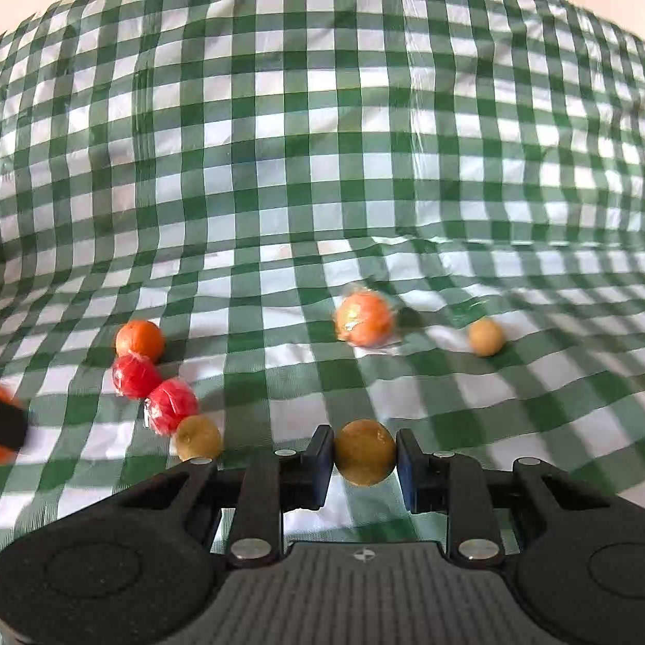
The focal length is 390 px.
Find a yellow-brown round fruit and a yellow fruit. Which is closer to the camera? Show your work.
Yellow-brown round fruit: at (365, 446), depth ≈ 12.2 cm
Yellow fruit: at (196, 437), depth ≈ 17.3 cm
Depths: 12.2 < 17.3
Closer to the camera: yellow-brown round fruit
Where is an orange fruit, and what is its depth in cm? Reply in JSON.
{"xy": [138, 337], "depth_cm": 23.0}
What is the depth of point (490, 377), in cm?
23.9
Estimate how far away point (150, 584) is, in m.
0.043
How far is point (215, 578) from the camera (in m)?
0.049
